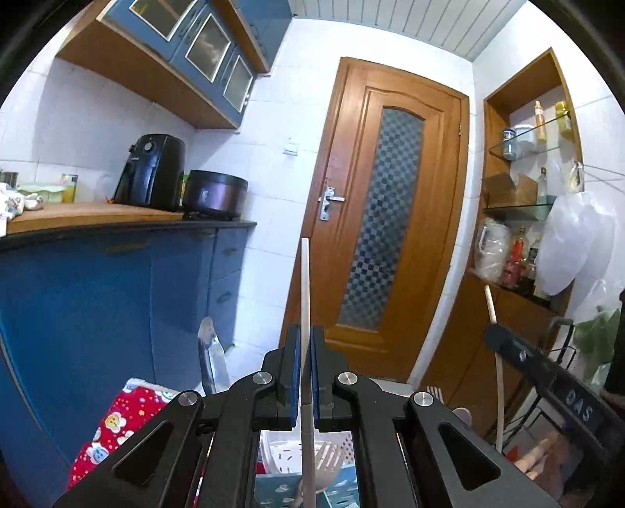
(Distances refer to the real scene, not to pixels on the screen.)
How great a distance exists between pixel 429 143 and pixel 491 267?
0.759 m

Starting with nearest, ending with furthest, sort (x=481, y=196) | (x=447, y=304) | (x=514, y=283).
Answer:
(x=514, y=283) < (x=481, y=196) < (x=447, y=304)

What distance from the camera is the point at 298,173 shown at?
123.6 centimetres

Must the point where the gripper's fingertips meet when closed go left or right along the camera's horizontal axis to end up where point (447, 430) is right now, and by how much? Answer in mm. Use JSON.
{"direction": "right", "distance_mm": 41}

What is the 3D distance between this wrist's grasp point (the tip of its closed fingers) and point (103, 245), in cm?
49.2

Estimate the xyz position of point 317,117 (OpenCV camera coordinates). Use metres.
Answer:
(0.053, -0.847, 1.166)

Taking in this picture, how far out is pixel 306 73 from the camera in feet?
3.660

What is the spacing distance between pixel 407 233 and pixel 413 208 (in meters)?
0.145

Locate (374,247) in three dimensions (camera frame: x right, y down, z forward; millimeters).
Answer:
(353, -112, 1256)

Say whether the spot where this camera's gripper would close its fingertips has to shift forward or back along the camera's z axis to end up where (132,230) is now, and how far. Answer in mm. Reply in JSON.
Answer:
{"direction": "forward", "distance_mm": 317}

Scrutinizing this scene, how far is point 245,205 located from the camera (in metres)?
1.294

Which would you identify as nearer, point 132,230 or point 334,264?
point 132,230

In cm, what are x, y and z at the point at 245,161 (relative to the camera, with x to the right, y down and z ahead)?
(-35.5, -60.5, 124.9)

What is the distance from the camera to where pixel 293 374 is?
3.21 inches

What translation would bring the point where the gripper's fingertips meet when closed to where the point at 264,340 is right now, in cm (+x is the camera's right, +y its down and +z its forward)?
(-26.9, 40.9, 129.7)

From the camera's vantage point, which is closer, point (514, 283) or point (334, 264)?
point (514, 283)

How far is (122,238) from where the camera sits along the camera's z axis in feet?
1.387

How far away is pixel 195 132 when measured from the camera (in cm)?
122.3

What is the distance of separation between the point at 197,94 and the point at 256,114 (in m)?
0.504

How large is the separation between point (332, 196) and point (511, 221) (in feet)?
3.176

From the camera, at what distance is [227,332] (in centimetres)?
132.2

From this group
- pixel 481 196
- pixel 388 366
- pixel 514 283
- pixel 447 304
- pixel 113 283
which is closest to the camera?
pixel 113 283

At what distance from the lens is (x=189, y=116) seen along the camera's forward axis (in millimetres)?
1003

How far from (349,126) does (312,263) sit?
2.591ft

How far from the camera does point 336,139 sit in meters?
1.162

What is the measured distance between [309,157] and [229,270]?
73.1 centimetres
